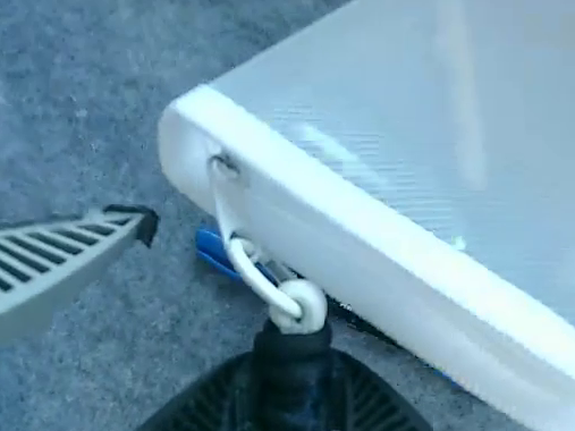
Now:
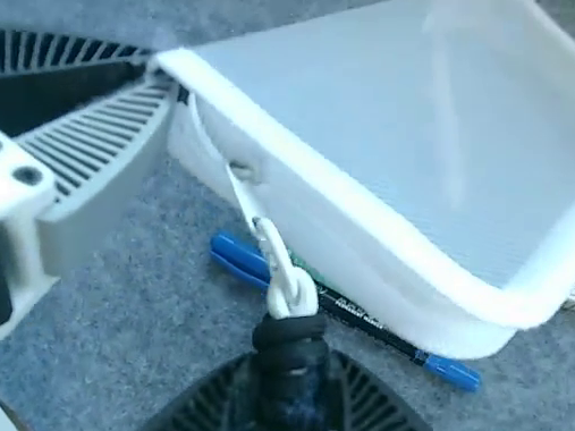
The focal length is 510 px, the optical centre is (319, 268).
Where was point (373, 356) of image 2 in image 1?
[384, 361]
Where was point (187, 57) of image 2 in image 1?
moved
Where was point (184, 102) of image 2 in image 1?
moved
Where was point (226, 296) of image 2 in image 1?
[216, 298]
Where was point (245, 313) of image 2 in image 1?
[239, 317]
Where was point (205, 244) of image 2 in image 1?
[190, 239]
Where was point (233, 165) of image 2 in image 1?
moved
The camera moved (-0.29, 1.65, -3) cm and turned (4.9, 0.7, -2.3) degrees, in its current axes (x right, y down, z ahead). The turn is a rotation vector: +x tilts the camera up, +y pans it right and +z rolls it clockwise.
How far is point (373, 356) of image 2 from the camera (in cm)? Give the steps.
In image 1: (384, 361)
Lens distortion: small
With the camera's turn undone = (384, 361) rotated by (-4.9, -0.7, 2.3) degrees = (374, 409)
Parallax in y = 409 - 356 = 53 px
Pixels from centre = 409 - 268 = 141 px
Depth = (focal length * move down - pixels from centre * move ahead) / parallax = (510 * 1.65 - 141 * (-3)) / 53 = (841.5 - (-423)) / 53 = 1264.5 / 53 = 23.9 cm
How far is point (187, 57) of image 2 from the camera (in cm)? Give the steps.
In image 1: it moved, so can't triangulate
Depth by eye ≈ 13.4 cm
